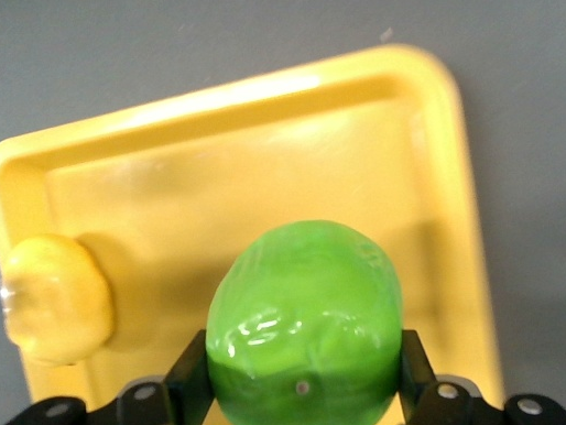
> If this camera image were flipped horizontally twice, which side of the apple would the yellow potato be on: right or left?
Left.
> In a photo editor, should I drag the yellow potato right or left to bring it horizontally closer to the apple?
Right.
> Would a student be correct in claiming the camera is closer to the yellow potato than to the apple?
No.
